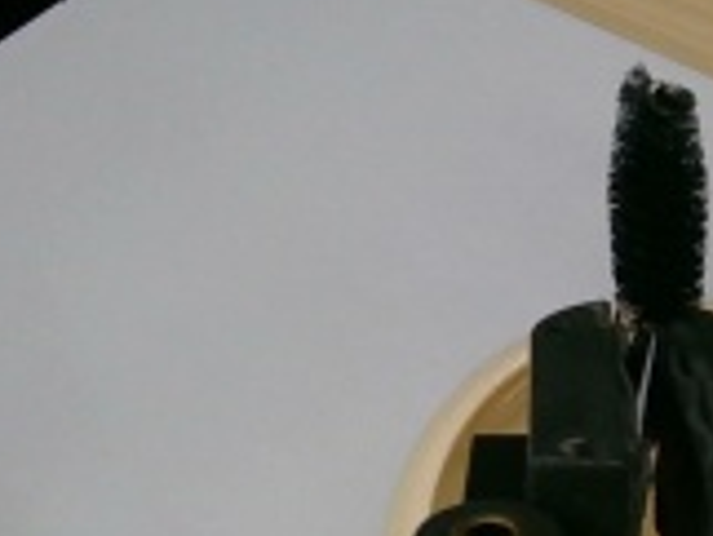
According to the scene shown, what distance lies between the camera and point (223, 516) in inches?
11.98

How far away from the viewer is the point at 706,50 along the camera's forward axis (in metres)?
0.385

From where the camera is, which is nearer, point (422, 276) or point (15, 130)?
point (422, 276)

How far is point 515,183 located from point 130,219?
0.522 ft

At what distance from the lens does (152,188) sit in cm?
41.7

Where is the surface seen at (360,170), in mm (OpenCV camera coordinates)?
(3, -37, 378)

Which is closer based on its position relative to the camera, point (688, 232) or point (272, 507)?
point (688, 232)

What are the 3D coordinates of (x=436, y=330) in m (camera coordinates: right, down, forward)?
(0.027, 0.021, 0.317)

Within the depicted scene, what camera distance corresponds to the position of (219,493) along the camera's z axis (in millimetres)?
310

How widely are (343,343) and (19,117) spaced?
9.19 inches

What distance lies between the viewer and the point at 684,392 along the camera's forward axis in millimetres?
86

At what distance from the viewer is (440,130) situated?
37.5cm

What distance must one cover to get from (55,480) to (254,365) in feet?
0.243

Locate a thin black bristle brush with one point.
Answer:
(657, 192)

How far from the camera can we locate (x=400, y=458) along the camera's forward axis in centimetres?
29.2

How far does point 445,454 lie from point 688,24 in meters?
0.291

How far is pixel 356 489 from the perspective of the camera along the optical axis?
29.2 cm

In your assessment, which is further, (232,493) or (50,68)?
(50,68)
